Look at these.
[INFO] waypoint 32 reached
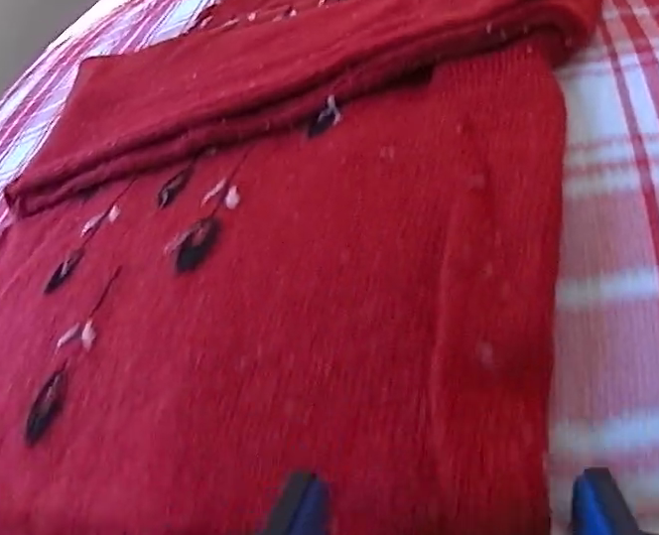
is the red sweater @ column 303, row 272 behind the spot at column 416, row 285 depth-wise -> Yes
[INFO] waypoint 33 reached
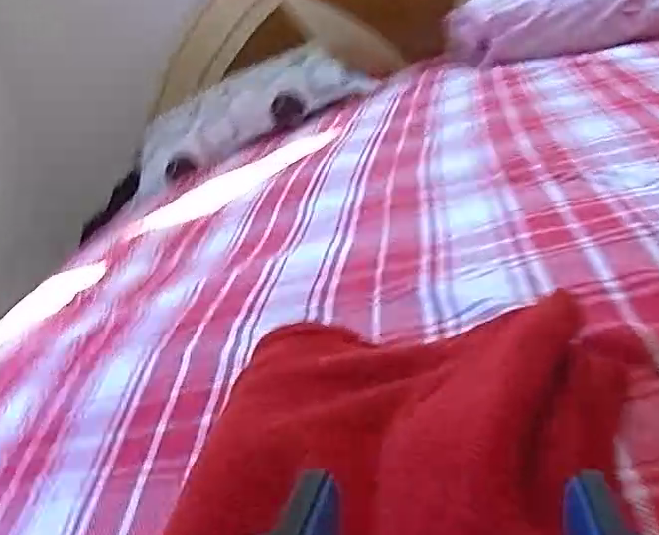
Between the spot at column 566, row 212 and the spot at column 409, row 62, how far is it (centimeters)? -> 129.7 cm
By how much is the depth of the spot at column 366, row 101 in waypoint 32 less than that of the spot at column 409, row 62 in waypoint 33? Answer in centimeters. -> 141.3 cm
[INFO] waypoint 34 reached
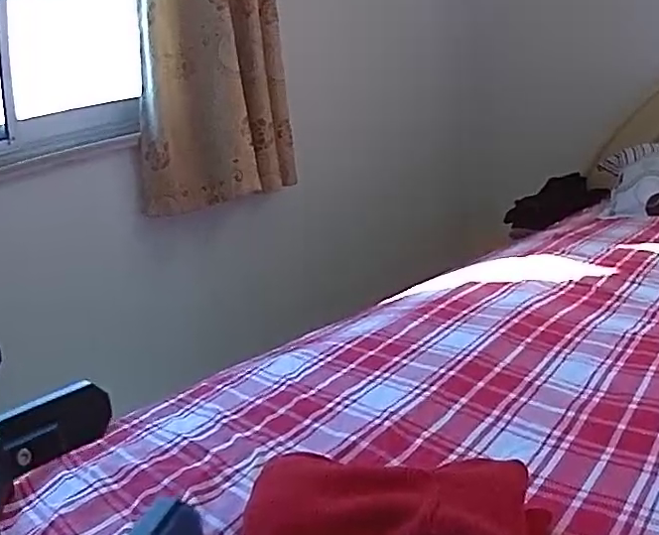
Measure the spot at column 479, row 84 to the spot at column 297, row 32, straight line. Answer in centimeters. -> 85.3 cm
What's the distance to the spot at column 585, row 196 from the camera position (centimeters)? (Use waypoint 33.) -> 49.9 cm
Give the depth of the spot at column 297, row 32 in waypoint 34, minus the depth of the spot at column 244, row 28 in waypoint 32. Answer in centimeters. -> 130.0 cm
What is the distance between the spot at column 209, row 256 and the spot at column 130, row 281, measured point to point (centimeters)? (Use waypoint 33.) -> 14.9 cm
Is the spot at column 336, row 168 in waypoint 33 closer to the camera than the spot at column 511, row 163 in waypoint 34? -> Yes
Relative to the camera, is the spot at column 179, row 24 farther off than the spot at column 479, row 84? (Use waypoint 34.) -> No
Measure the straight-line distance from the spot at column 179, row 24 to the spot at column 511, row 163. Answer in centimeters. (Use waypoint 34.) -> 135.3 cm
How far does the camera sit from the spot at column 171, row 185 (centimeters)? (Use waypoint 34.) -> 141.3 cm
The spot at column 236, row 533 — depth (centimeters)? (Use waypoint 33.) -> 22.6 cm
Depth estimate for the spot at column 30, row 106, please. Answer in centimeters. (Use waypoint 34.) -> 131.4 cm
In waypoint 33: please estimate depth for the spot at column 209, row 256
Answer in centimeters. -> 77.0 cm
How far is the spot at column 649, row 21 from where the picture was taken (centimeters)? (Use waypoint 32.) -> 21.5 cm
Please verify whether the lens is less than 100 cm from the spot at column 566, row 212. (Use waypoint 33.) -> Yes
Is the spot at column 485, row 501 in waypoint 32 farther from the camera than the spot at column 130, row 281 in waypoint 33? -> No
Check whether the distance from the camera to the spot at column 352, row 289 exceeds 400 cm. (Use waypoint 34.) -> No
